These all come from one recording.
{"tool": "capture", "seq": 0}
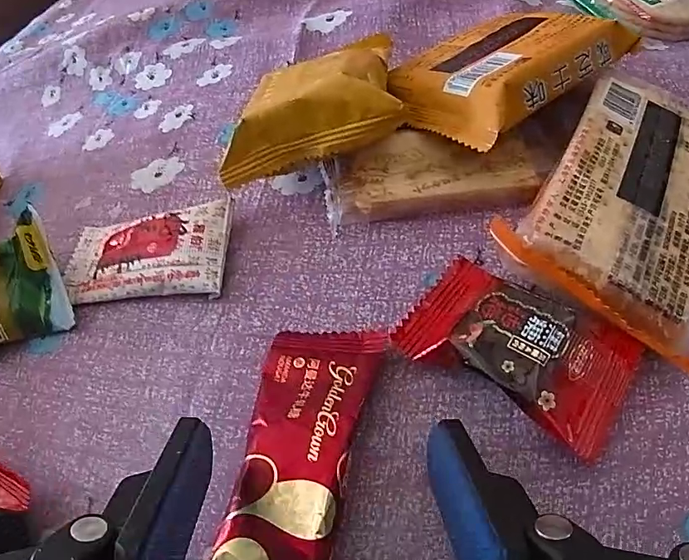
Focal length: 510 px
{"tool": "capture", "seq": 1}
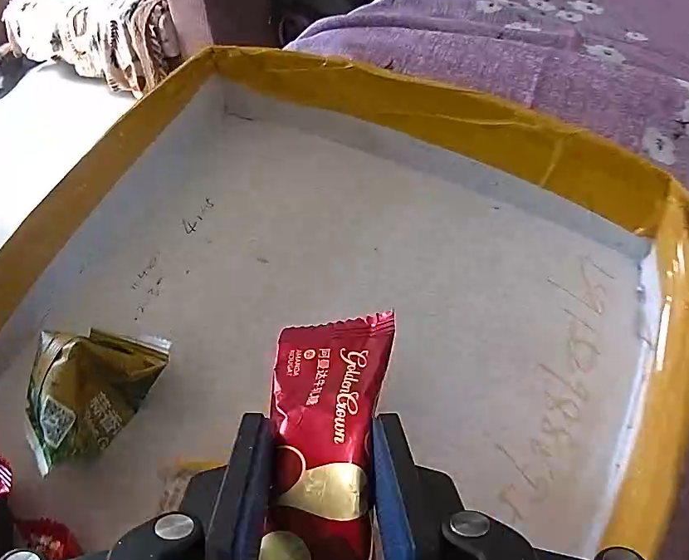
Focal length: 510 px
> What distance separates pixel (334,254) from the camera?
20.0cm
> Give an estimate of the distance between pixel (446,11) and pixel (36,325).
30.2cm
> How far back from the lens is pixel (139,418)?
16.7cm
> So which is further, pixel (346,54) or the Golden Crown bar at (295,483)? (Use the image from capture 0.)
pixel (346,54)
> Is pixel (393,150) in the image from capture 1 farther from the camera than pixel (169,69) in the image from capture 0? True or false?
false
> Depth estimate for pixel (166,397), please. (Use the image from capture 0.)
15.0cm
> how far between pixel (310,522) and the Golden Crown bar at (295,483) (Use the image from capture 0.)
1.1cm
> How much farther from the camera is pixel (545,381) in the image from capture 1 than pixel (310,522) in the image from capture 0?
5.3cm
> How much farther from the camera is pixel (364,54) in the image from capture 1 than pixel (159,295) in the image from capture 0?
10.5cm
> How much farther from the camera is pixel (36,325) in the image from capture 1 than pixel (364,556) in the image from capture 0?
7.3cm
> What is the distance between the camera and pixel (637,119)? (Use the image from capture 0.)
15.6cm
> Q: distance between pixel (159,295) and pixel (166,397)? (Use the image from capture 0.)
4.2cm
